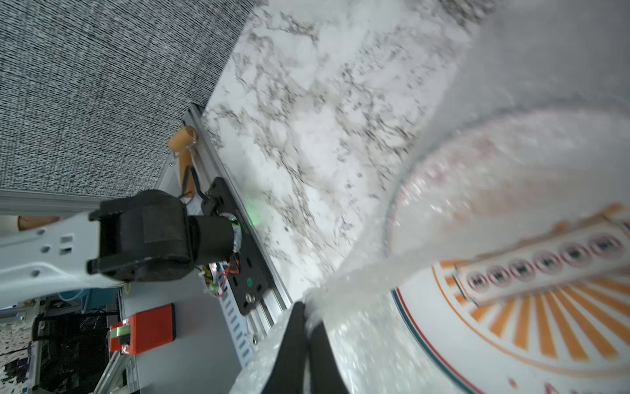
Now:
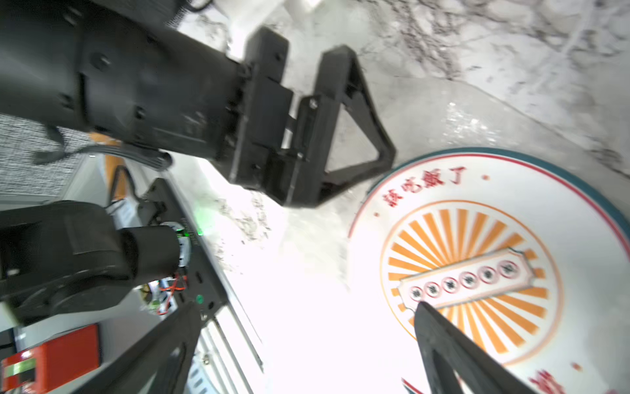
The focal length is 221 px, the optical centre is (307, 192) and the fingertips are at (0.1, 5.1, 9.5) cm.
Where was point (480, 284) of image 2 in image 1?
[565, 267]
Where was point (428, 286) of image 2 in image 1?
[493, 273]
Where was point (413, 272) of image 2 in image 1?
[471, 257]
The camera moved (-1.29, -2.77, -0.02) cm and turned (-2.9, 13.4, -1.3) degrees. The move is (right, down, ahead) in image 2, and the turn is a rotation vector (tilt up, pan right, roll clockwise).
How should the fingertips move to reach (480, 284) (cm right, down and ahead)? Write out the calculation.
In image 1: (565, 267)
Lens distortion: small
With the camera's turn undone = (565, 267) rotated by (2.9, -13.4, 1.3) degrees = (464, 246)
Disparity in y = 246 - 284 = -38 px
Pixels from centre = 246 - 192 = 54 px
Depth = (focal length * move down - pixels from centre * move ahead) / disparity = (221 * (-2.77) - 54 * (-0.02)) / (-38) = (-612.17 - (-1.08)) / (-38) = -611.09 / (-38) = 16.1 cm
Right of the camera ≈ 12.6 cm
Down from the camera ≈ 6.3 cm
From the fingertips = (right, down, depth) - fingertips = (12.6, 6.3, 16.1) - (0.1, 5.1, 9.5) = (12.5, 1.2, 6.6) cm
Between the fingers? no
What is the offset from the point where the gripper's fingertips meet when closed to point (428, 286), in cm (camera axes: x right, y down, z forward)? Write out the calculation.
In image 1: (493, 273)
Lens distortion: small
With the camera's turn undone = (493, 273) rotated by (2.9, -13.4, 1.3) degrees = (415, 253)
Disparity in y = 253 - 286 = -33 px
Pixels from centre = 253 - 192 = 61 px
Depth = (focal length * move down - pixels from centre * move ahead) / disparity = (221 * (-2.77) - 61 * (-0.02)) / (-33) = (-612.17 - (-1.22)) / (-33) = -610.95 / (-33) = 18.5 cm
Right of the camera ≈ 10.1 cm
Down from the camera ≈ 7.4 cm
From the fingertips = (right, down, depth) - fingertips = (10.1, 7.4, 18.5) - (0.1, 5.1, 9.5) = (10.0, 2.3, 9.0) cm
Between the fingers? no
